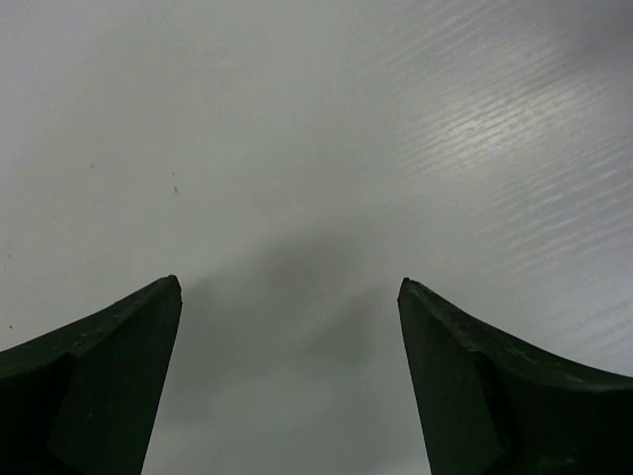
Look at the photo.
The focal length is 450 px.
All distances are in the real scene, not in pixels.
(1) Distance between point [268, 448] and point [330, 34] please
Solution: 19 cm
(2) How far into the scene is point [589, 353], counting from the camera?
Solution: 18 cm
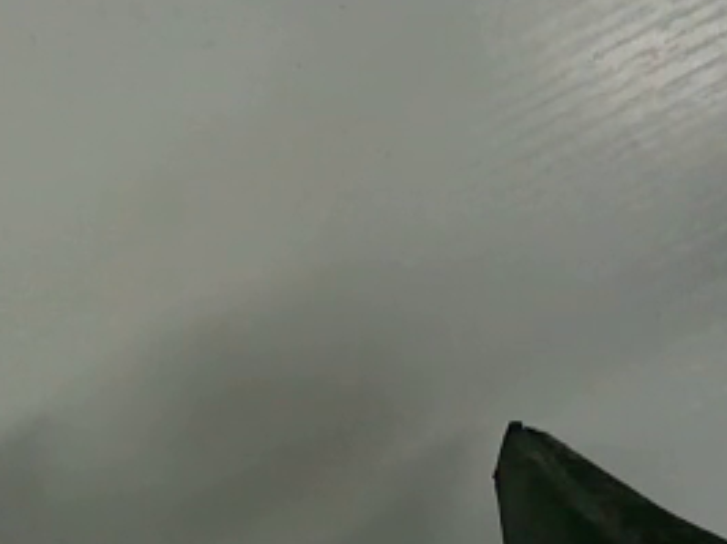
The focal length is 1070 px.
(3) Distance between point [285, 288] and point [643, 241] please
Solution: 6 cm
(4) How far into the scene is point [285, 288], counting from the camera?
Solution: 19 cm
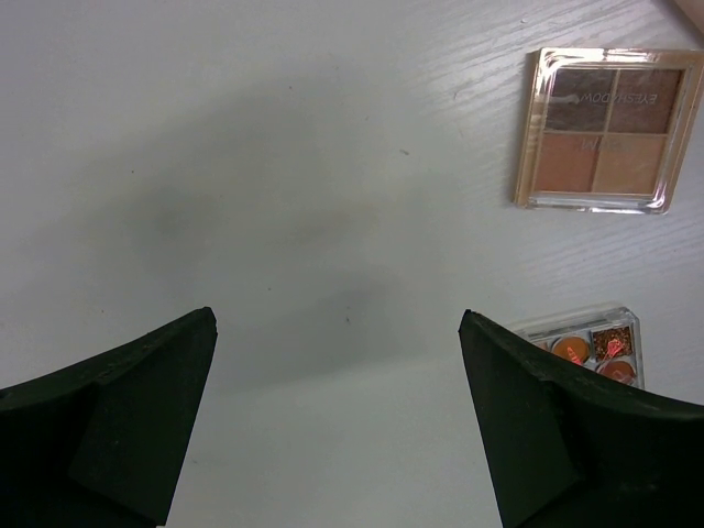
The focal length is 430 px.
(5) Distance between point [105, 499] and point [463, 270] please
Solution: 17 cm
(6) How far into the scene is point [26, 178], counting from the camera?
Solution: 22 cm
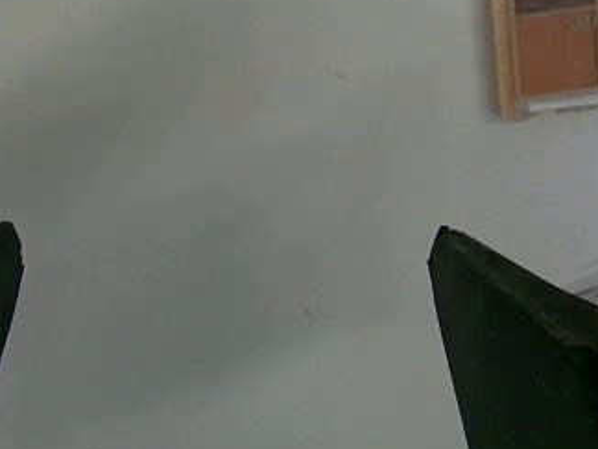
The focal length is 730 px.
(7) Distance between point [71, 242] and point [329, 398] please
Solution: 12 cm
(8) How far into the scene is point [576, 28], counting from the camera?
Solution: 24 cm
